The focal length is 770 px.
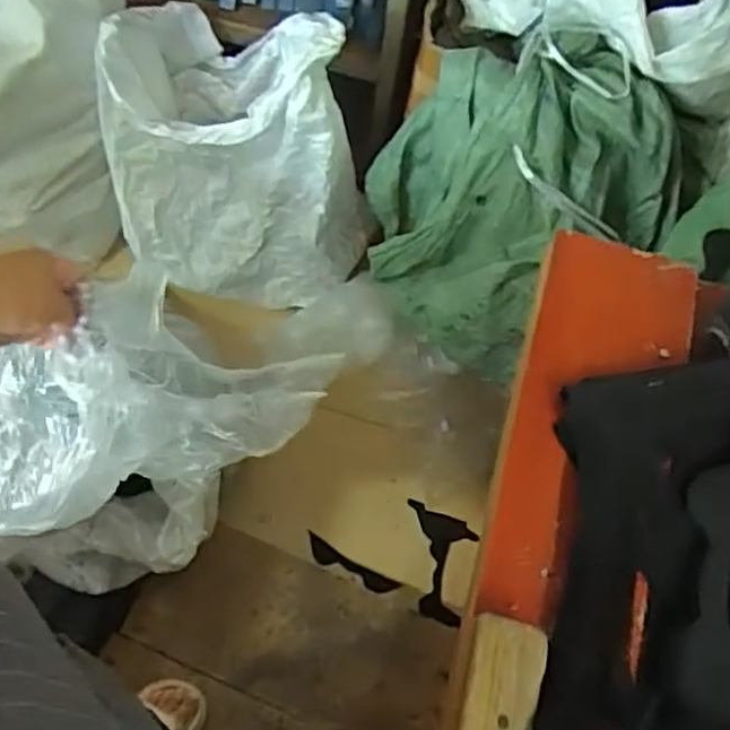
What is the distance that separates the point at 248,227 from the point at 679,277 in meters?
1.038

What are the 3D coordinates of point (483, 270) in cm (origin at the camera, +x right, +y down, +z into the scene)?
(20.1, -16.1, 132.4)

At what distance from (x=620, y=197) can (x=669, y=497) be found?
0.820m

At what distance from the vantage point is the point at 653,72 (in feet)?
3.780

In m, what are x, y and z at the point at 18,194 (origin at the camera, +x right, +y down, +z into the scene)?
(-0.610, -0.300, 1.352)

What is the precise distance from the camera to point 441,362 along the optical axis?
1.547 metres

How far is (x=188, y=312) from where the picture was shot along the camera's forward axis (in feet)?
5.231

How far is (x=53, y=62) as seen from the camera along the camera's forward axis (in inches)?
46.89

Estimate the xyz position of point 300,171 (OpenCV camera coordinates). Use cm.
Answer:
(-11.2, -33.4, 133.0)

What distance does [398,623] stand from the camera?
4.333ft

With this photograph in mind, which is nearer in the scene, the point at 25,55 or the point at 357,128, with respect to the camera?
the point at 25,55

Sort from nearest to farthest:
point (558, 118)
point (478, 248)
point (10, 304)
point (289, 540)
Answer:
point (10, 304)
point (558, 118)
point (478, 248)
point (289, 540)

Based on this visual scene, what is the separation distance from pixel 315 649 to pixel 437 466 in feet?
1.432

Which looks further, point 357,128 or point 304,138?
point 357,128

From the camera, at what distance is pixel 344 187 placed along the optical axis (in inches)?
55.22

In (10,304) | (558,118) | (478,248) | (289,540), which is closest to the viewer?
(10,304)

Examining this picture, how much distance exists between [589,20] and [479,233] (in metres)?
0.363

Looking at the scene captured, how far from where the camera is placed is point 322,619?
1.318m

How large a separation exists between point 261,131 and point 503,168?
0.390 metres

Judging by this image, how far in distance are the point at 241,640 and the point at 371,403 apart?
21.14 inches

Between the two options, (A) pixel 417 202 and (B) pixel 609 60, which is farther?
(A) pixel 417 202

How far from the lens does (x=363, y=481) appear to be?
1556 millimetres

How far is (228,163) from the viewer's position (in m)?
1.361
